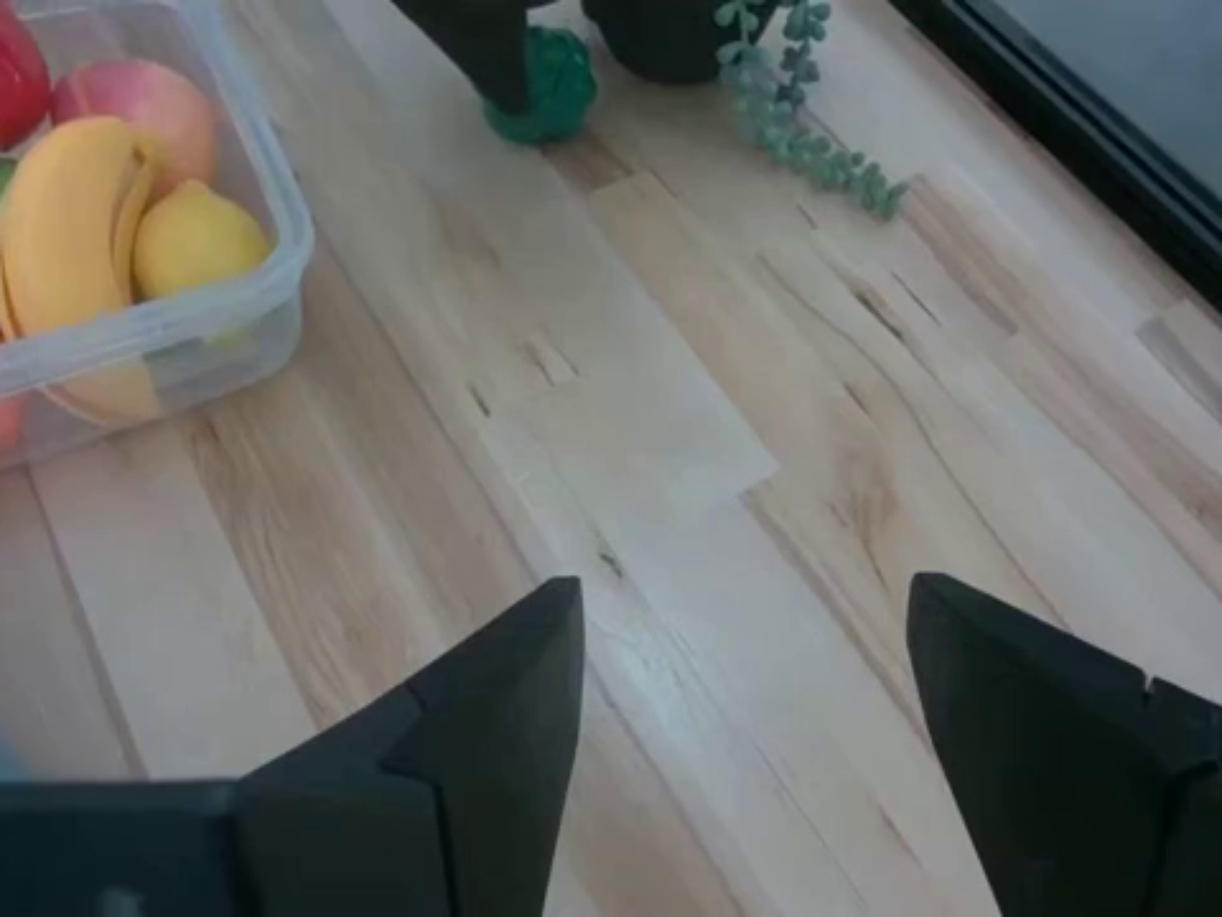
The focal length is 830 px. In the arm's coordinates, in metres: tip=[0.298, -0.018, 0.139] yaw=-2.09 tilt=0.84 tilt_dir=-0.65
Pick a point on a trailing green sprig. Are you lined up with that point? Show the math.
Trailing green sprig: pixel (790, 138)
Spot straight below the gripper: (631, 759)
Offset right in the picture ≈ 0.065 m
Offset up in the picture ≈ 0.265 m
Picture right, in the arm's axes = (cos(yaw), sin(yaw)) = (cos(-2.09), sin(-2.09)) = (-0.496, -0.868)
Picture up, in the arm's axes = (-sin(yaw), cos(yaw)) = (0.868, -0.496)
Move = offset right × picture right + offset up × picture up = 0.065 × (-0.496, -0.868) + 0.265 × (0.868, -0.496) = (0.198, -0.188) m
Goal = tip + move = (0.298, -0.018) + (0.198, -0.188) = (0.496, -0.206) m
Distance to move = √(0.198² + (-0.188)²) = 0.273 m
Lined up (within 0.02 m)? 0.273 ≥ 0.02, so no
